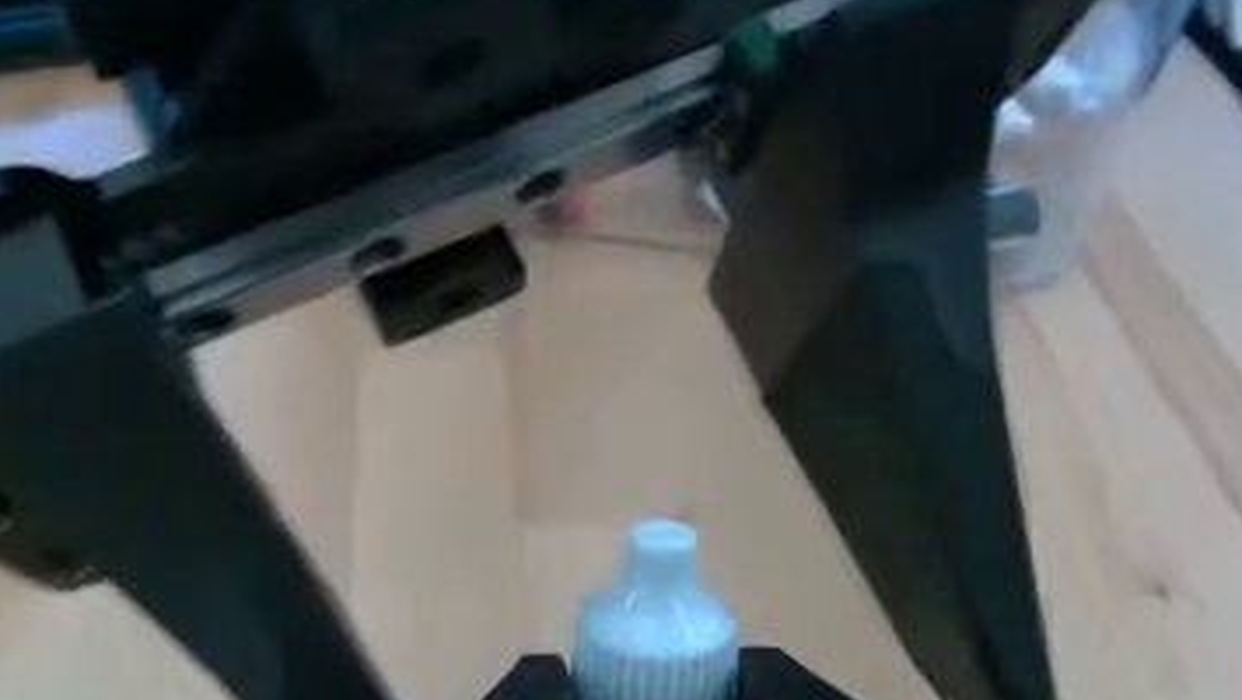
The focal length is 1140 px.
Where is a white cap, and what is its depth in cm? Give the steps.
Location: (659, 635)
Endpoints: (575, 675), (732, 675)
Span in pixels = 732 - 575 = 157 px
Actual span: about 1.4 cm
Depth = focal length * actual span / span in pixels = 1140 * 1.4 / 157 = 10.2 cm
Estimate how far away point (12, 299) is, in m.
0.105
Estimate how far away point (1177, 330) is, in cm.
34.9
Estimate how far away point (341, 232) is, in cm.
12.6
